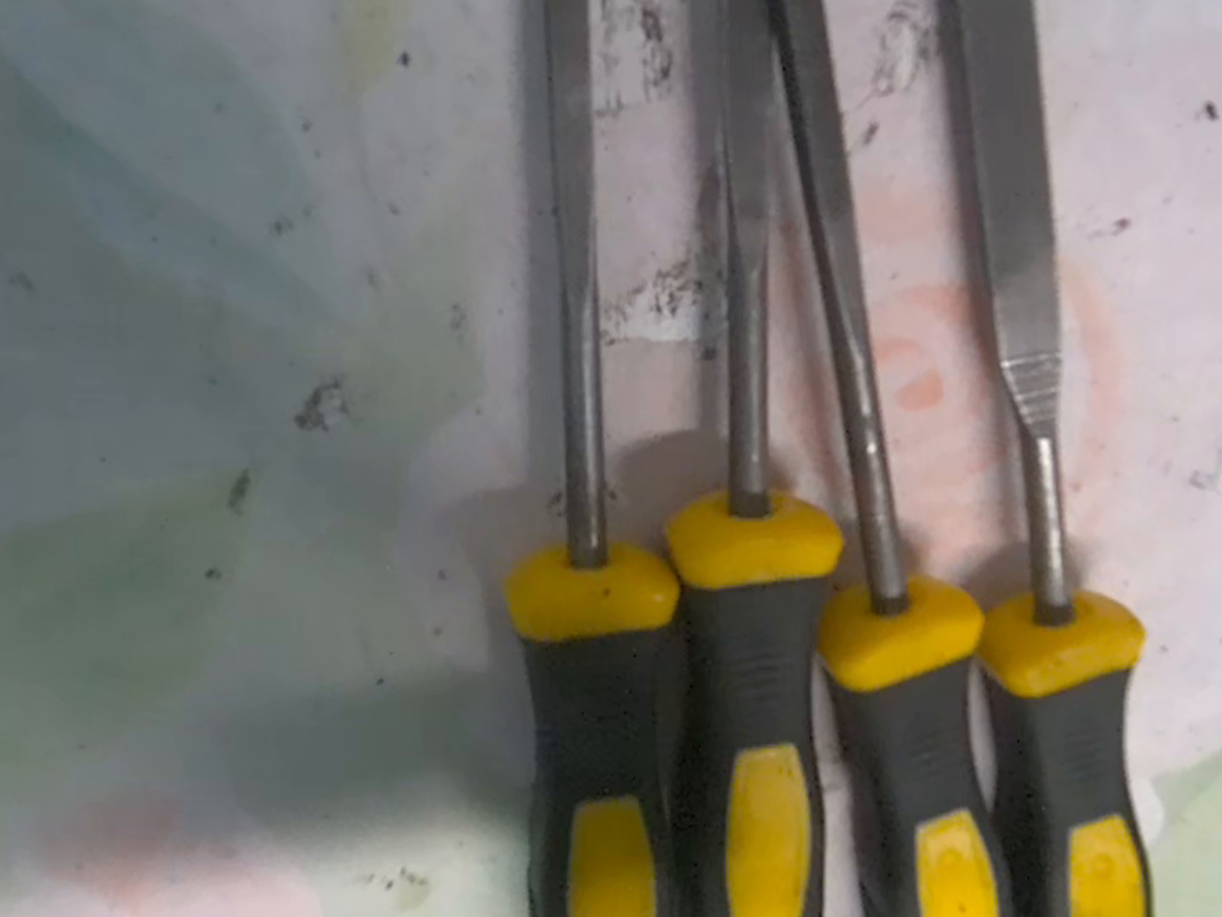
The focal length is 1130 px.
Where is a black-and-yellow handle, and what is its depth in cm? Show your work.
Location: (1061, 668)
Endpoints: (1000, 844), (1139, 839)
Span in pixels = √((1139 - 1000)² + (844 - 839)²) = 139 px
Actual span ≈ 1.5 cm
Depth = focal length × actual span / span in pixels = 1130 × 1.5 / 139 = 12.2 cm
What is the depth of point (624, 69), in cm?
10.3
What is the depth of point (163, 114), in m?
0.097
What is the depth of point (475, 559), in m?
0.114
